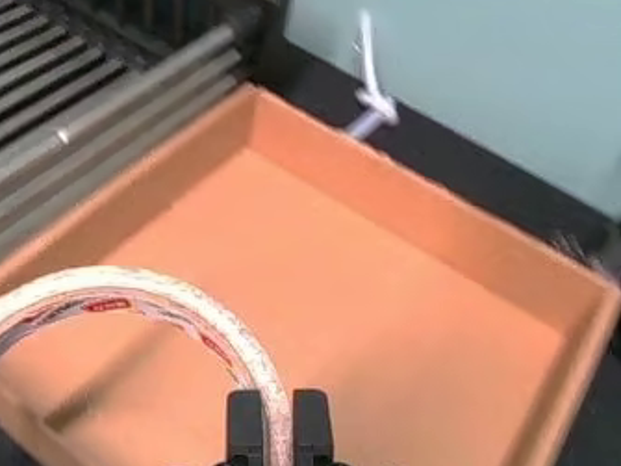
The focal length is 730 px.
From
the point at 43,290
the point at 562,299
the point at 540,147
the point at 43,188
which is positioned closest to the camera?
the point at 43,290

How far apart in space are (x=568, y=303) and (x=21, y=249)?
23.7 cm

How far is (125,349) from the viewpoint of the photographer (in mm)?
301

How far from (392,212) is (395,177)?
21mm

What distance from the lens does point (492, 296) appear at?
35.8 centimetres

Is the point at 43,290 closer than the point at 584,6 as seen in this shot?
Yes

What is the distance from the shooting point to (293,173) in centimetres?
39.1

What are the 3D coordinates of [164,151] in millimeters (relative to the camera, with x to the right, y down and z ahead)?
(-67, -37, 330)

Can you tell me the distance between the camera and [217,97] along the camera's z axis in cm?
36.0

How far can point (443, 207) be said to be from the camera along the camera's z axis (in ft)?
1.141

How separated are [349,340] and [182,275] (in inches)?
3.16

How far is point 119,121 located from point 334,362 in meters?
0.137

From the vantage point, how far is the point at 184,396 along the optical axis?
0.293 meters

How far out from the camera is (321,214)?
37.5 cm

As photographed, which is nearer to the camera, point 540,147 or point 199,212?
point 199,212

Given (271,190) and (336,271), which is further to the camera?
(271,190)

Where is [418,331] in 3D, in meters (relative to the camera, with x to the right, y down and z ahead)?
(0.048, 0.044, 0.336)

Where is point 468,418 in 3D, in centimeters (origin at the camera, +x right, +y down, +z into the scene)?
(6.4, 7.6, 31.0)

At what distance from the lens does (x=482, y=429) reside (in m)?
0.308

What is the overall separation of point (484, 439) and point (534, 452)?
43 millimetres

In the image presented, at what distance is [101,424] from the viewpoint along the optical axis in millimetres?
279

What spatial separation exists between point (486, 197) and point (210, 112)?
158 mm

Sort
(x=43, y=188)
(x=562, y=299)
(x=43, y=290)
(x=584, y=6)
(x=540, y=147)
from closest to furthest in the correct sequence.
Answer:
(x=43, y=290) → (x=43, y=188) → (x=562, y=299) → (x=584, y=6) → (x=540, y=147)
